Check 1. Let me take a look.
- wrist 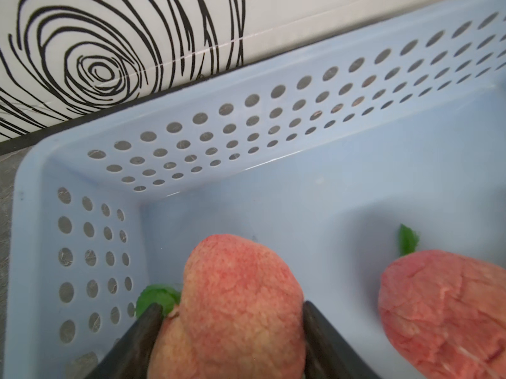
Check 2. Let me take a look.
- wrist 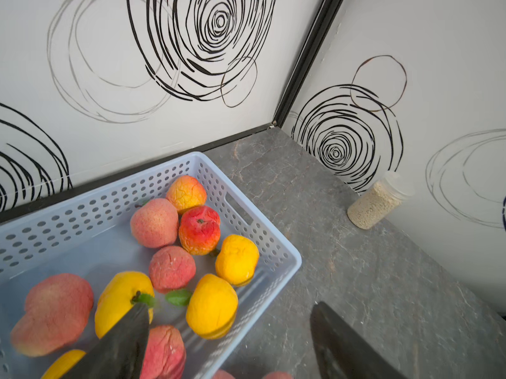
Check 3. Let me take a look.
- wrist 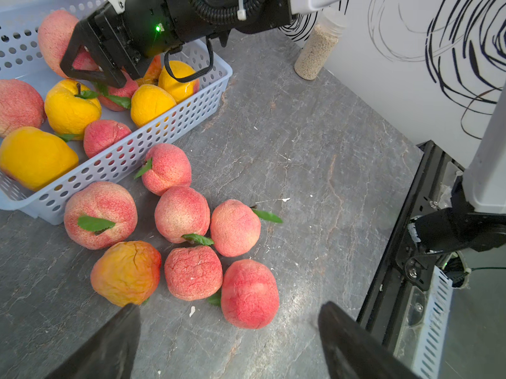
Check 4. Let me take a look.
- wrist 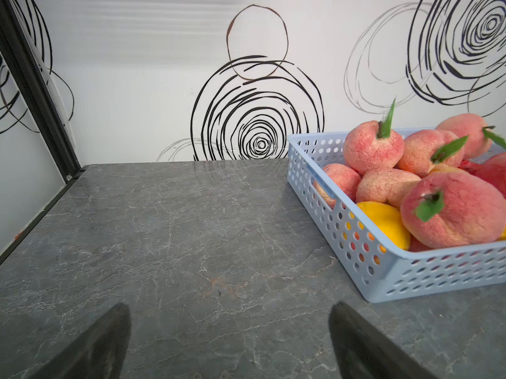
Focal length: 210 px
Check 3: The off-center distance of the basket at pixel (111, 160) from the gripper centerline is six inches left.
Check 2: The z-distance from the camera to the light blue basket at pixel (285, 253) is thirteen inches.
